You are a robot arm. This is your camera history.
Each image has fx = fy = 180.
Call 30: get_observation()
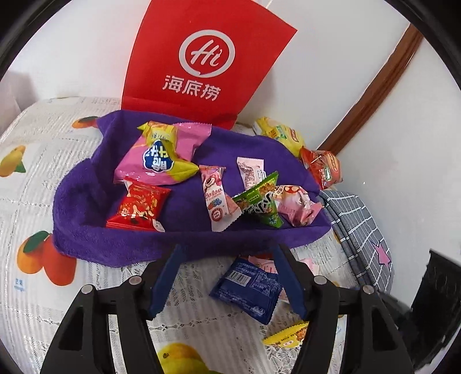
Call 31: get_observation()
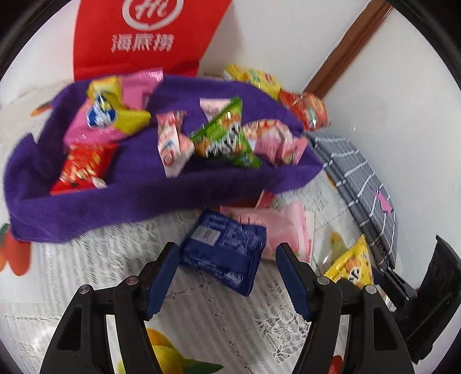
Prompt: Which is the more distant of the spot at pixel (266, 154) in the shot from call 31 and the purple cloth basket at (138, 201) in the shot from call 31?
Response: The spot at pixel (266, 154) in the shot from call 31

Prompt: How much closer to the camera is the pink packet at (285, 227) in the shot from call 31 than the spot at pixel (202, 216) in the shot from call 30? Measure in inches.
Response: 2.8 inches

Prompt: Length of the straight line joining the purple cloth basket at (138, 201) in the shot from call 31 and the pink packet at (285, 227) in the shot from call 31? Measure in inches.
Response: Approximately 4.4 inches

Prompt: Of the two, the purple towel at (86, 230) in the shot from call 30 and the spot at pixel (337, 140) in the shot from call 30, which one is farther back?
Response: The spot at pixel (337, 140) in the shot from call 30

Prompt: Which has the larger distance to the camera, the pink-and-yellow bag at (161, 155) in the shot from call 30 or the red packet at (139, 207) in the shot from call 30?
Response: The pink-and-yellow bag

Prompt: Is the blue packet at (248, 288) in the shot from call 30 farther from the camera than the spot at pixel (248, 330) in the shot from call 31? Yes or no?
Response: Yes

